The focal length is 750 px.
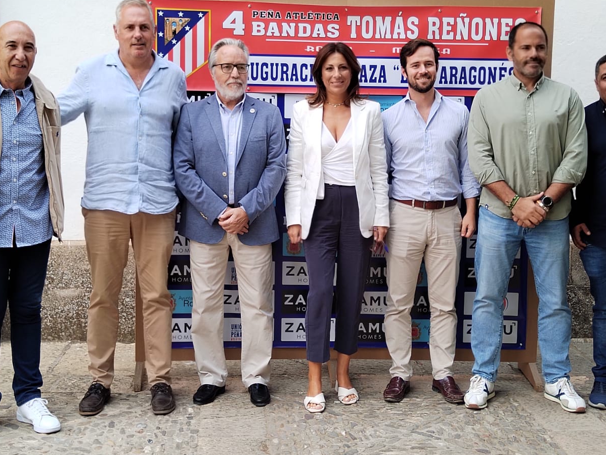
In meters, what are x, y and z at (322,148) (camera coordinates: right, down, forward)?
(0.11, -0.44, 4.13)

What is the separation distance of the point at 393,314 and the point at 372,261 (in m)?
0.42

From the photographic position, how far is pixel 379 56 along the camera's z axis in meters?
4.49

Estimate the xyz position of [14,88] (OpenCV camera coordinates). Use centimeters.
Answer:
(-144, -70, 373)

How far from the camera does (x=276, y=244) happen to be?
4623mm

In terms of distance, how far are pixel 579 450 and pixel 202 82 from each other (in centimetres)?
286

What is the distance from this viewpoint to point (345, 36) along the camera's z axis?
4472mm

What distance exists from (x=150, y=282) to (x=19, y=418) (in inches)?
38.3

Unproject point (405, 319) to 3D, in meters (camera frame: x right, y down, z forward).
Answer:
(0.61, 0.54, 4.41)

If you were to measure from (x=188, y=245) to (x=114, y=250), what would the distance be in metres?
0.54

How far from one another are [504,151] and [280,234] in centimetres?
140

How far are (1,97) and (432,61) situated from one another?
2292 millimetres

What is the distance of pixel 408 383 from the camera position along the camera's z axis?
4.49m

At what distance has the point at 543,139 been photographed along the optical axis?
4070 mm

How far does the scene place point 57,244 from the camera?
219 inches

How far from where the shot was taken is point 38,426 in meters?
3.78

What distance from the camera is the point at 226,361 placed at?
5.06m

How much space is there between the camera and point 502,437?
3.80 metres
